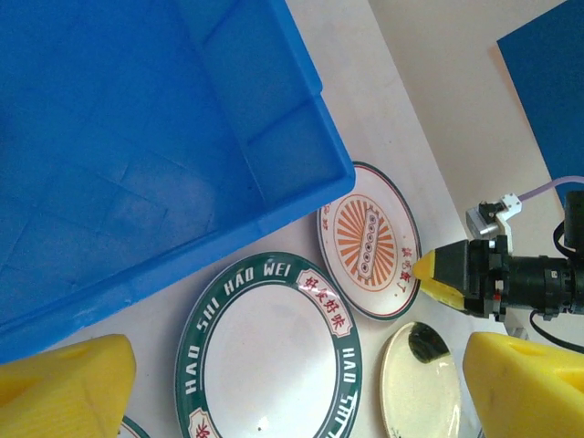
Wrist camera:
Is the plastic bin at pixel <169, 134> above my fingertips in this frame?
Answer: Yes.
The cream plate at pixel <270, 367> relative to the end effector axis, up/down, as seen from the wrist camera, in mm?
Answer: The up/down offset of the cream plate at pixel <270, 367> from the tool axis, in the tool frame, is 161 millimeters down.
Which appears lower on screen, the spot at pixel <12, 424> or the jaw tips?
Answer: The spot at pixel <12, 424> is lower in the 2D image.
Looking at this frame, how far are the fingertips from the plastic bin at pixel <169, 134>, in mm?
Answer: The separation between the fingertips and the plastic bin at pixel <169, 134> measures 233 millimeters.
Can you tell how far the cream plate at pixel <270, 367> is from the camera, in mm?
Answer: By my estimate, the cream plate at pixel <270, 367> is 288 millimeters from the camera.
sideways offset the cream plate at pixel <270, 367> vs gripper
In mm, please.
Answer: The lateral shift required before the jaws line up with the cream plate at pixel <270, 367> is 20 millimeters left.
